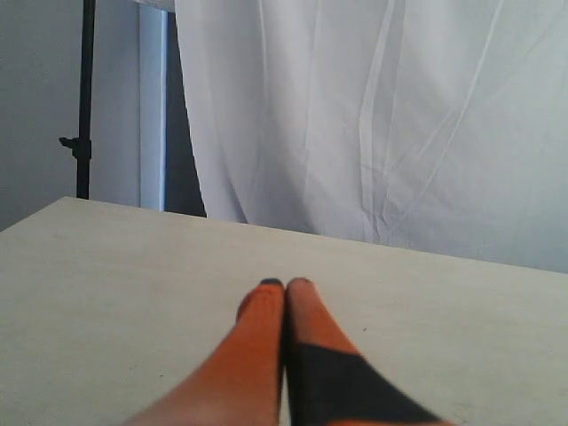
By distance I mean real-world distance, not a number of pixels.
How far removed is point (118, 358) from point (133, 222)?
0.286m

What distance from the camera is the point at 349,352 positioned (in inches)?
3.18

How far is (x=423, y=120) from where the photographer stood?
75.4cm

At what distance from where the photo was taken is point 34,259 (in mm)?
531

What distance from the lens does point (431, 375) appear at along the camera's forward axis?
1.398ft

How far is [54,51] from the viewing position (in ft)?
2.714

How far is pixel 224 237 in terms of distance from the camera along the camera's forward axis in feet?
2.108

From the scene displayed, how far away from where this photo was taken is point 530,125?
0.729 m

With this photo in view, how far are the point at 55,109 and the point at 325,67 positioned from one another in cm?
53.5

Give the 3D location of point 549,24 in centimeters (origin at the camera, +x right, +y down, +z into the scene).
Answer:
(40.9, -25.8, 67.5)

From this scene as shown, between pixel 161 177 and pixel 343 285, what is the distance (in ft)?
1.768

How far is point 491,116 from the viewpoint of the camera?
2.412 feet

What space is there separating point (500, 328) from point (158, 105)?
0.717 m

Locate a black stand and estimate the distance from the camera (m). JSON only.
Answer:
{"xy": [85, 98], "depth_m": 0.760}

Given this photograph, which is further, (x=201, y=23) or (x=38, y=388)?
(x=201, y=23)

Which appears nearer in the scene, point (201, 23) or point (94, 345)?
point (94, 345)

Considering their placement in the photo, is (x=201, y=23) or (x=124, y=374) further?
(x=201, y=23)

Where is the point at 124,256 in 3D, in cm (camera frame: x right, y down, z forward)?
(-20.2, 8.1, 56.1)
